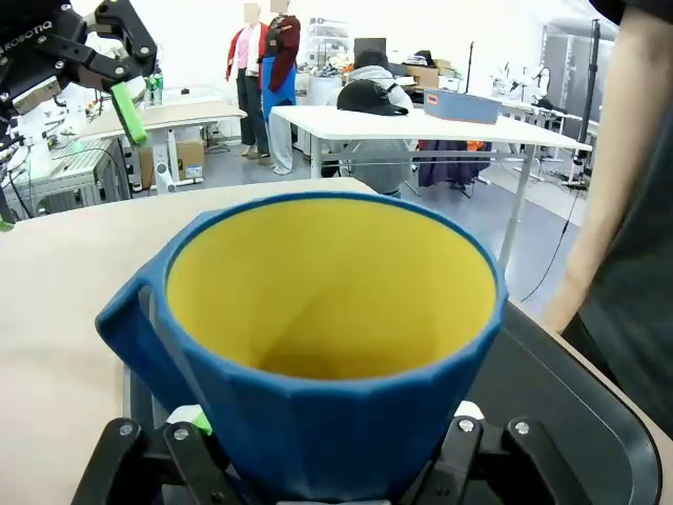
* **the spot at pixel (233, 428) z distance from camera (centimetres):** 7
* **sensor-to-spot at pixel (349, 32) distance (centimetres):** 404
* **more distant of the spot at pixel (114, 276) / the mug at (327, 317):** spot at pixel (114, 276)
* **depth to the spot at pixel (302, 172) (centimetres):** 321
